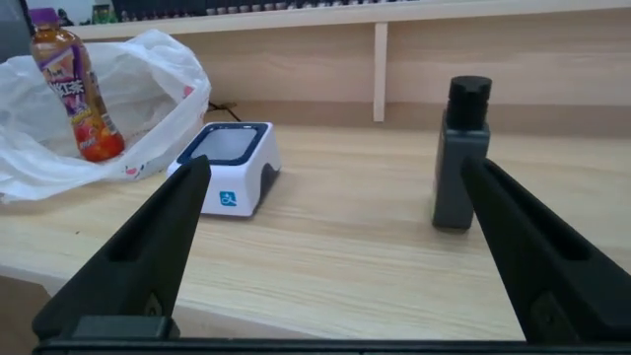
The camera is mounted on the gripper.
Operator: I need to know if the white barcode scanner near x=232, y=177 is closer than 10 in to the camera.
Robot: no
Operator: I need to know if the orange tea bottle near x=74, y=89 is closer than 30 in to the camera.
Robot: yes
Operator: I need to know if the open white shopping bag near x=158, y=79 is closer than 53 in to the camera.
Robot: yes
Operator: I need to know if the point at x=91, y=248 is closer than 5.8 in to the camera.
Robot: no
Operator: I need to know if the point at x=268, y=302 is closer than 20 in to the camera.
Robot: yes
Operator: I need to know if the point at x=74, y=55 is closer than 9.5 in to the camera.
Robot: no
